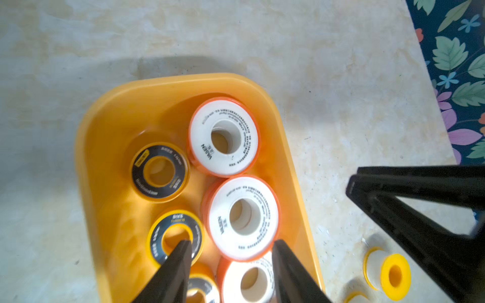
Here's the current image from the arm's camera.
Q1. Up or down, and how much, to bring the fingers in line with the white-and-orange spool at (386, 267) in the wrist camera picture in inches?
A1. down: 6

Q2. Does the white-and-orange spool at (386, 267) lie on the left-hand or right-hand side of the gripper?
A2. right

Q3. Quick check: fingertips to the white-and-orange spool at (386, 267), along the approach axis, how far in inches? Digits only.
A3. 3

